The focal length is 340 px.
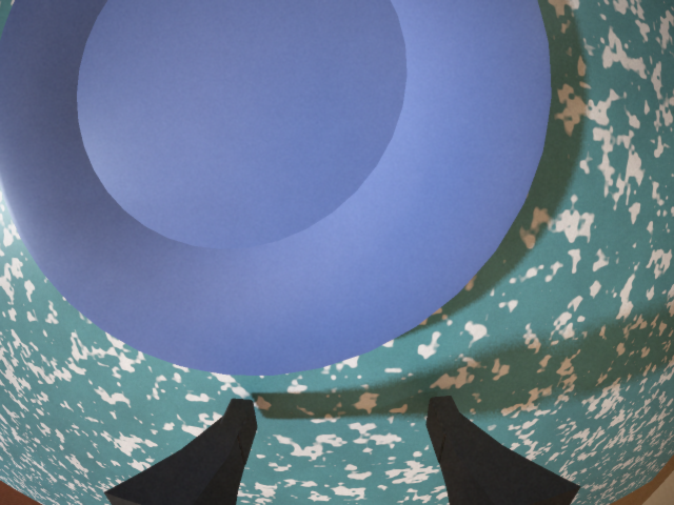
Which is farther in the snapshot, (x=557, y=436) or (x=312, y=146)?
(x=557, y=436)

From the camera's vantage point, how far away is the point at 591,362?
12.0cm

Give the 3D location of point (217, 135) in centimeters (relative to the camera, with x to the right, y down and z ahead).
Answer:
(-3.2, -3.1, 8.2)

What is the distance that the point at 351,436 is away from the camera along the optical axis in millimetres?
127

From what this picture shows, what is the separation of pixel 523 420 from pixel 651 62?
168mm

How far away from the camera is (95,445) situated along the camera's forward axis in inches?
5.39

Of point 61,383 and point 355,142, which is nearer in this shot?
point 355,142

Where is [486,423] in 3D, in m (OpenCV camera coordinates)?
(0.068, 0.078, 0.129)

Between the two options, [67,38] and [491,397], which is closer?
[67,38]

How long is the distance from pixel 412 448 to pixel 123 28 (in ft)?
0.634

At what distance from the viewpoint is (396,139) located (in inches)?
3.27

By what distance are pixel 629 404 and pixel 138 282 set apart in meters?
0.262

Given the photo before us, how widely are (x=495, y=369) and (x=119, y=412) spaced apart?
170 millimetres

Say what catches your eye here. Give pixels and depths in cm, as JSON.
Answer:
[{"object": "plate", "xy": [268, 165], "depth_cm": 8.5}]

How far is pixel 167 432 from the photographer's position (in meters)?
0.128

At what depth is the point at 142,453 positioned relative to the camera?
0.136 metres

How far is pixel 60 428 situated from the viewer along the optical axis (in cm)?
13.4

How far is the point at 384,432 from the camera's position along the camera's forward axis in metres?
0.127
